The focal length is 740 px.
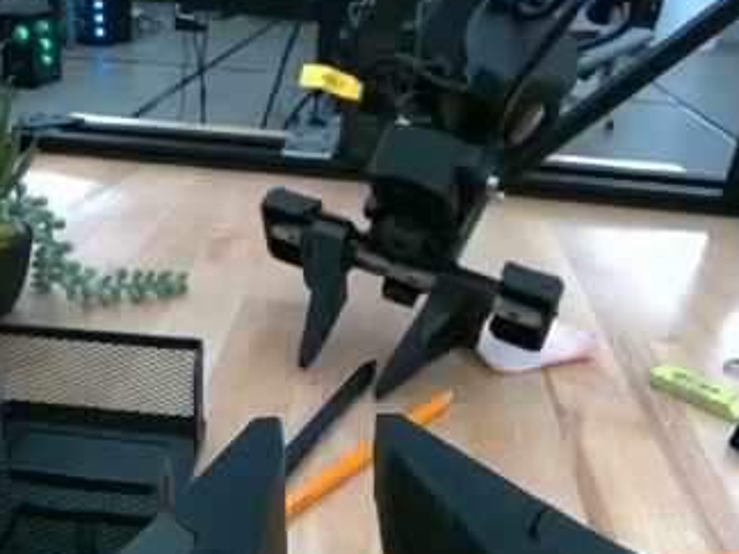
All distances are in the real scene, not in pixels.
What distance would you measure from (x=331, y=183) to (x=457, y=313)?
34.1 centimetres

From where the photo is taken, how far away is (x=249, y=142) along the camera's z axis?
0.787 m

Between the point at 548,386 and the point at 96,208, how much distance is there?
0.401 metres

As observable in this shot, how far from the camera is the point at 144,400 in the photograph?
1.108ft

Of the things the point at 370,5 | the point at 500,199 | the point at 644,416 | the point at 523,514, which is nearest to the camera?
the point at 523,514

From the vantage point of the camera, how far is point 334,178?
746mm

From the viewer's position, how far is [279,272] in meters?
0.535

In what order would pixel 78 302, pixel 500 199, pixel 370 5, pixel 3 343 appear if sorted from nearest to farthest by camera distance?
1. pixel 3 343
2. pixel 78 302
3. pixel 370 5
4. pixel 500 199

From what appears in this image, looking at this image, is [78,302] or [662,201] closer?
[78,302]

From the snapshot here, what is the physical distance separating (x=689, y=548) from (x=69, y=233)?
1.527 feet

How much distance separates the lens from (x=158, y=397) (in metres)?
0.338

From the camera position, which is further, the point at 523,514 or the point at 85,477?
the point at 85,477

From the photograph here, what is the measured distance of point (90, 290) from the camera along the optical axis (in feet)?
1.496

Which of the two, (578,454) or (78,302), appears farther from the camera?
(78,302)

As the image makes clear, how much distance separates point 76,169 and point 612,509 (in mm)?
583

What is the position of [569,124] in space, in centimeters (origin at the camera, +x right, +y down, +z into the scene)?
(18.2, -14.2, 73.4)

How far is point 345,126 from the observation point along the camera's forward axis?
0.762 meters

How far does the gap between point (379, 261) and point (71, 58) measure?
17.045 ft

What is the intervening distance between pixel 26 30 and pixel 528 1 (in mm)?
4748

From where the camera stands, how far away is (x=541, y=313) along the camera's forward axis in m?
0.419

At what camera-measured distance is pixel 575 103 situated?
2.540 feet

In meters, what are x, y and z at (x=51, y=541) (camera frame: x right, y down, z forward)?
(-0.112, 0.094, 0.243)

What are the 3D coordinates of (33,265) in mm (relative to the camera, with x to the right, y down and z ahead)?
(-226, -8, 471)
